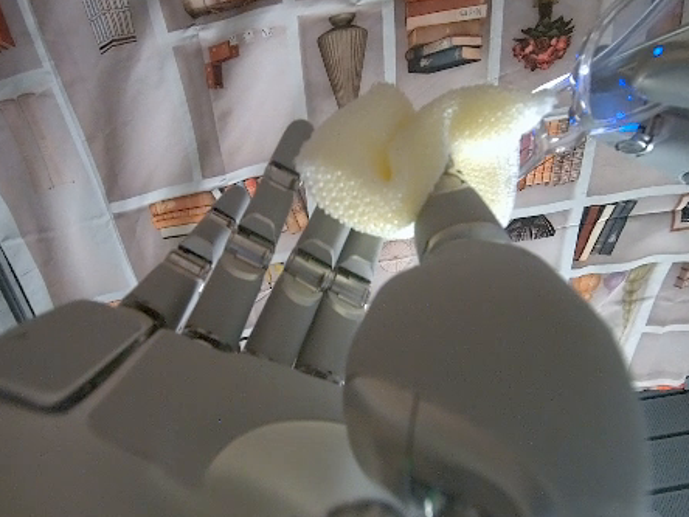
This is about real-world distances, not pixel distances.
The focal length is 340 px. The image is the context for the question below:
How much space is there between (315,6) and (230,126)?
20.3 cm

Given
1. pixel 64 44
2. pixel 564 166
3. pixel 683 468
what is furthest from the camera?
pixel 683 468

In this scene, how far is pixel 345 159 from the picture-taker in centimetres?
9.7

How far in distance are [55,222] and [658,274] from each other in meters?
1.176

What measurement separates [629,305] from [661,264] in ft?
0.303

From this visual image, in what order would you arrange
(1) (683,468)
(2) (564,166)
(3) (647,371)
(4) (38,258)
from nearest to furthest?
1. (4) (38,258)
2. (2) (564,166)
3. (3) (647,371)
4. (1) (683,468)

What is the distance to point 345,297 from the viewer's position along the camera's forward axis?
123mm

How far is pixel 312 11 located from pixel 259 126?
0.553 ft

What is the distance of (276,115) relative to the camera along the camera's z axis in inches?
22.06

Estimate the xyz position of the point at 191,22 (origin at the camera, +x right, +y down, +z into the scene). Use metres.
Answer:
(-0.225, -0.317, 0.489)

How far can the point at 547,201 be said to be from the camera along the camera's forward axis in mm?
704

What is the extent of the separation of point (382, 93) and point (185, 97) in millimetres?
522

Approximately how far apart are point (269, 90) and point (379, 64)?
0.585 feet

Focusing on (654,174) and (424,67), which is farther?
(654,174)

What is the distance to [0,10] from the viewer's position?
435mm

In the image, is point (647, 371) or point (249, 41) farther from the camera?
point (647, 371)

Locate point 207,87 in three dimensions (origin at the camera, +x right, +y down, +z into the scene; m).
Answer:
(-0.215, -0.244, 0.521)

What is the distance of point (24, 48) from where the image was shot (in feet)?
1.493

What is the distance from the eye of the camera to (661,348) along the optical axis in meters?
0.879

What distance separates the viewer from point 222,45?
19.87 inches

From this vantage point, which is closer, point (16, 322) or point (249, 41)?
point (249, 41)

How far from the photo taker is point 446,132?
110mm

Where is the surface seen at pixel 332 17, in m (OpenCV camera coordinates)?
(-0.021, -0.331, 0.528)
